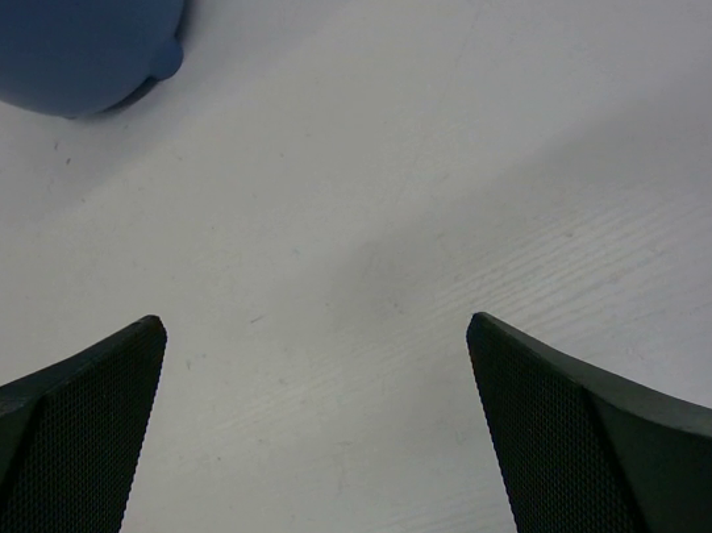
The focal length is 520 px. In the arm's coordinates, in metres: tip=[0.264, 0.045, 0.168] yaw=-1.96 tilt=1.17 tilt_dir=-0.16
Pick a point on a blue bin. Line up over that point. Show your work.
Blue bin: at (54, 23)
Where the gripper would land: (450, 347)
Gap right in the image ≈ -0.219 m
Gap up in the image ≈ 0.207 m
Image right, in the arm's axes = (cos(yaw), sin(yaw)) = (cos(-1.96), sin(-1.96)) = (-0.379, -0.925)
Image up, in the arm's axes = (-sin(yaw), cos(yaw)) = (0.925, -0.379)
Move = gap right * image right + gap up * image up = -0.219 * (-0.379, -0.925) + 0.207 * (0.925, -0.379) = (0.274, 0.124) m
Target = tip + move = (0.264, 0.045) + (0.274, 0.124) = (0.538, 0.169) m
Distance to move = sqrt(0.274^2 + 0.124^2) = 0.301 m
Lined up already (within 0.02 m)? 0.301 >= 0.02, so no
